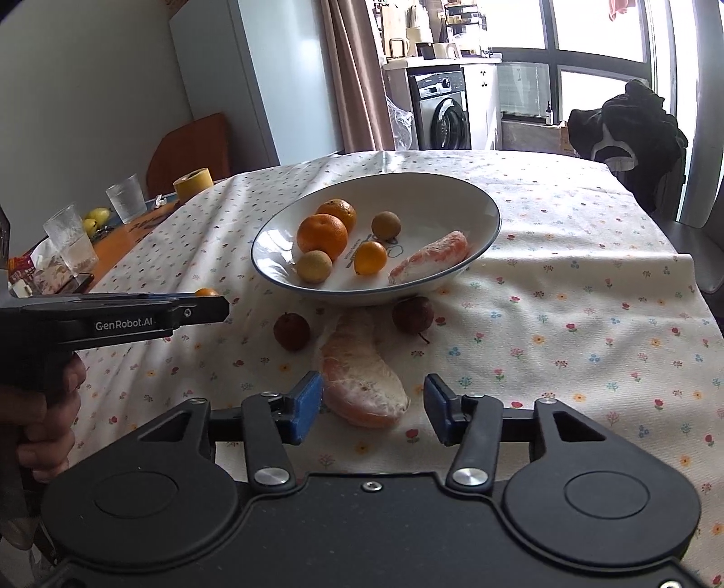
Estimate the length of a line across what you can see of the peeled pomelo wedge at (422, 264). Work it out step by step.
True size ~ 6.7 cm
Edges: (388, 283), (467, 241)
Apparent size = sqrt((467 - 388)**2 + (283 - 241)**2) = 89 px
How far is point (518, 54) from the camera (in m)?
2.004
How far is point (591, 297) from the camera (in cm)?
20.9
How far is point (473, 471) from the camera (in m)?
0.058
